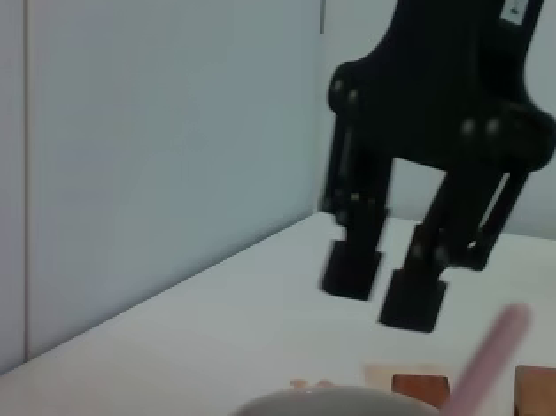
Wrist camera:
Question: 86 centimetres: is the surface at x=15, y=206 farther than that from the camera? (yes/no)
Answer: No.

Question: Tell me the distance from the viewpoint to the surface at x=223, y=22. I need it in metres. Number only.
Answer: 0.799

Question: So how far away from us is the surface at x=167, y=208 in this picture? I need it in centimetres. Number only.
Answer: 76.1

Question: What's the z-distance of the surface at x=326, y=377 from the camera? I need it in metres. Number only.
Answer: 0.615

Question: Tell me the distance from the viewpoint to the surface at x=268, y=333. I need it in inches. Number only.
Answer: 27.0

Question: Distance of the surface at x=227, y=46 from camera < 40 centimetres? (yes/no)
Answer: No.

